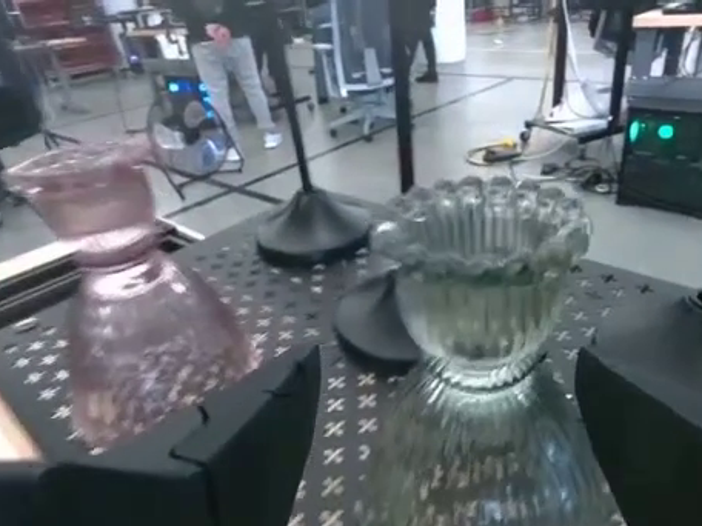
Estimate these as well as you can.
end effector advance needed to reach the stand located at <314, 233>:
16.2 cm
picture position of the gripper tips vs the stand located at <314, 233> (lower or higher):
lower
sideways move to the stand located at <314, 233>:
left: 5.7 cm
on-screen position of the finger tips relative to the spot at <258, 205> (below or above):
below
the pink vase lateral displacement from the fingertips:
left: 9.0 cm
